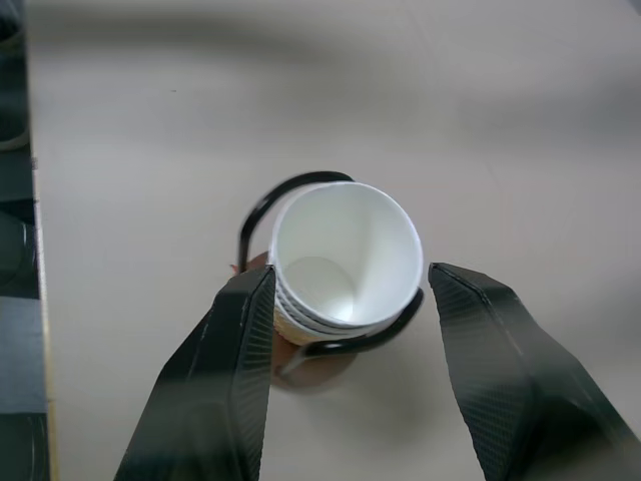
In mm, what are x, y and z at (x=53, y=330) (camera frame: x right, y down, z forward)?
(-174, 59, 260)

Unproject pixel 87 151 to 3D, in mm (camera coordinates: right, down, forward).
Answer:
(-182, -71, 313)

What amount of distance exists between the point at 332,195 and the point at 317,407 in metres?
0.142

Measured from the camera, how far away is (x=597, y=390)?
62mm

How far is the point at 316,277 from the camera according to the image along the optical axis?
0.263m

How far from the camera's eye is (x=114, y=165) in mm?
313

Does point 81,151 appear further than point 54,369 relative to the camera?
Yes

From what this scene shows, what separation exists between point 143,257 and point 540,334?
0.276m

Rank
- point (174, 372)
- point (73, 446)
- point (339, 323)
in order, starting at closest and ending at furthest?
point (174, 372) < point (339, 323) < point (73, 446)

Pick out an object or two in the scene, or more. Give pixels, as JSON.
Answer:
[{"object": "wire cup holder", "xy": [346, 346]}]

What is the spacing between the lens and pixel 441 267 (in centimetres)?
9.7

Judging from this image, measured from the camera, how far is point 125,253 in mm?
288

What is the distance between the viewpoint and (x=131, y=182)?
310 mm

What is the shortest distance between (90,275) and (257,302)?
24.8 cm

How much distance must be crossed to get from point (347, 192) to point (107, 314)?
18.8 cm

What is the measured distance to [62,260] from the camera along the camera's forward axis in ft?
0.911

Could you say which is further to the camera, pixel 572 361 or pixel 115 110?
pixel 115 110

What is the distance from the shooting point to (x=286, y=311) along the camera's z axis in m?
0.194
